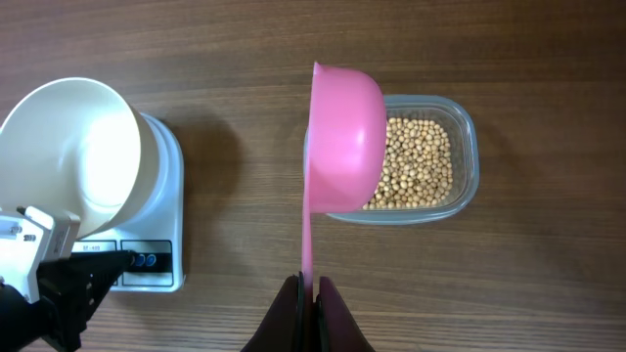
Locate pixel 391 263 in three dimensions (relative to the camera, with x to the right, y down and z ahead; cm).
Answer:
(9.2, 9.9, 35.4)

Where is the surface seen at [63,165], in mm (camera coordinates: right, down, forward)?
(-292, -11, 372)

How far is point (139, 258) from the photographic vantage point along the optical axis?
376 mm

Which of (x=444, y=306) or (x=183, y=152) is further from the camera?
(x=183, y=152)

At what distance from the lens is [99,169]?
0.376 metres

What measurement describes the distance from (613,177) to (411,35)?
270 millimetres

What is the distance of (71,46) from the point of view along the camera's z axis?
45.5 centimetres

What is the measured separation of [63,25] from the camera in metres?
0.462

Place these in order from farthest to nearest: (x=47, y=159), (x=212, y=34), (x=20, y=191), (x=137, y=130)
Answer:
(x=212, y=34) → (x=47, y=159) → (x=20, y=191) → (x=137, y=130)

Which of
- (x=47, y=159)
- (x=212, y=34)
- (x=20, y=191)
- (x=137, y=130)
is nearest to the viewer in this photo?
(x=137, y=130)

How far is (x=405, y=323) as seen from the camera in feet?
1.127

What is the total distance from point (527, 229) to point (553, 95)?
155mm

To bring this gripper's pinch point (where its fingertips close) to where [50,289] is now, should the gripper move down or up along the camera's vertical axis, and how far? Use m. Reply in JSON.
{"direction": "down", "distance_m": 0.064}

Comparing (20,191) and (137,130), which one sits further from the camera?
(20,191)

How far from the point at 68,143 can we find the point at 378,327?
1.359 ft

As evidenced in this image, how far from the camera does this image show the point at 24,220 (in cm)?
26.3

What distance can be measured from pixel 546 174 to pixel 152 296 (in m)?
0.479

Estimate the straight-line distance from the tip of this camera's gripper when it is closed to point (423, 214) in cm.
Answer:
22.2

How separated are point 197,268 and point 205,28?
315mm

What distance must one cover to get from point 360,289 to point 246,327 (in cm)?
13.9

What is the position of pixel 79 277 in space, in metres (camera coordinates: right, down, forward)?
(-0.215, 0.095, 0.294)

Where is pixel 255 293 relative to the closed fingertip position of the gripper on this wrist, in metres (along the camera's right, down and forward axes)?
(-0.063, 0.104, 0.275)

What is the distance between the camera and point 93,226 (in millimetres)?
350

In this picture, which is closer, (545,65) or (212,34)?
(545,65)

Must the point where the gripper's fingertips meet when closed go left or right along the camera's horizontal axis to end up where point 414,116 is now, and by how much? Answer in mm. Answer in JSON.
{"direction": "right", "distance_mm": 108}

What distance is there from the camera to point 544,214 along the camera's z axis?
0.339m

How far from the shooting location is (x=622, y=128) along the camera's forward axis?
13.41 inches
